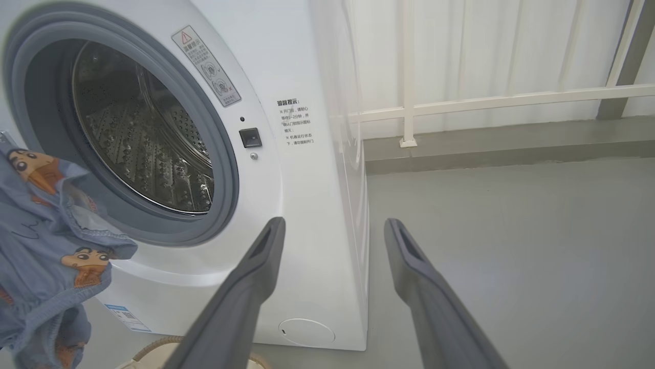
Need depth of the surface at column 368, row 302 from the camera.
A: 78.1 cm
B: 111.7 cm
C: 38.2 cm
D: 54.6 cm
D
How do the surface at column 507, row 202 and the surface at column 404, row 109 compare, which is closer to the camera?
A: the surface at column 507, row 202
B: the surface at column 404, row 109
A
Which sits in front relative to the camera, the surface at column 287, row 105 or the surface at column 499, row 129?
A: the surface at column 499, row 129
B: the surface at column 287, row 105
B
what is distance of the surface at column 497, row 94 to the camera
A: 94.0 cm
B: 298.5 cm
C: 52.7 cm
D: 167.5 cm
A
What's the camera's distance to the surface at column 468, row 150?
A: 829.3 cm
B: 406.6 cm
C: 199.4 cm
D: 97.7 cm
D
